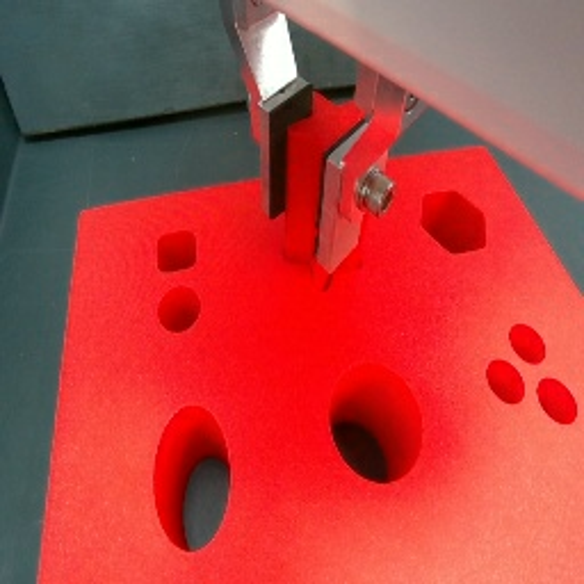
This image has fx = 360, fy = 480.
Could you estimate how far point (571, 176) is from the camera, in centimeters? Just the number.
6.2
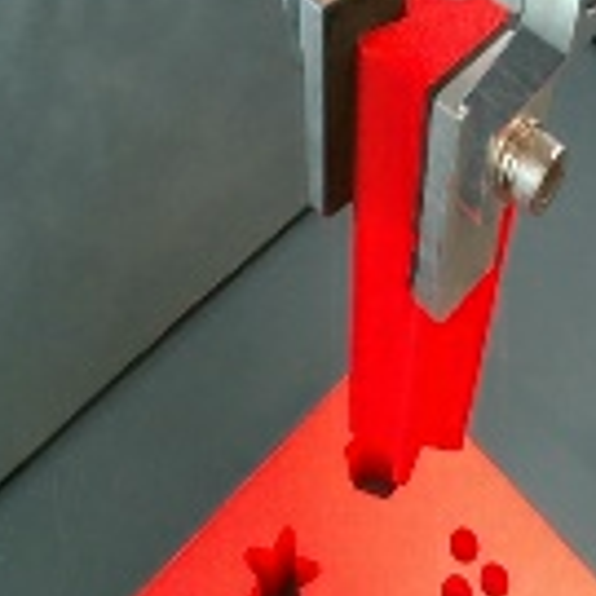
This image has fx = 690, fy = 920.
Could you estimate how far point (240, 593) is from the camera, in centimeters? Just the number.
33.4
